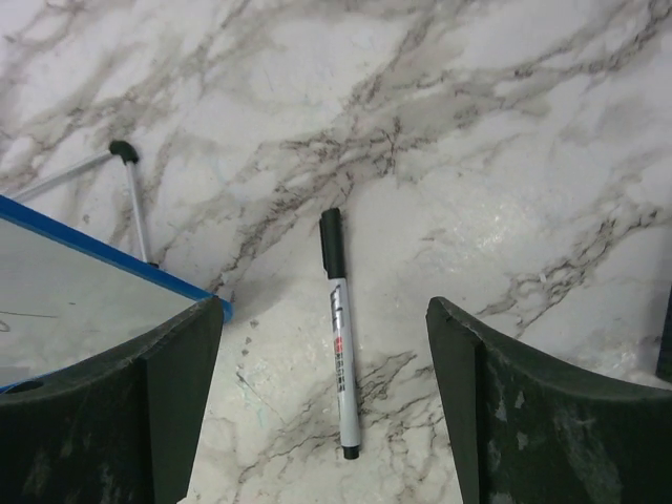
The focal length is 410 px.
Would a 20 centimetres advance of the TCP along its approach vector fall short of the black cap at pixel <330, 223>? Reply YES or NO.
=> NO
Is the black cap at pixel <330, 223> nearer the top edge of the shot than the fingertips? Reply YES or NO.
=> YES
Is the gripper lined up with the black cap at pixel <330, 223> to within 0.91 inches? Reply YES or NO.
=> NO
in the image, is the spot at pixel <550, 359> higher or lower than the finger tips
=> lower
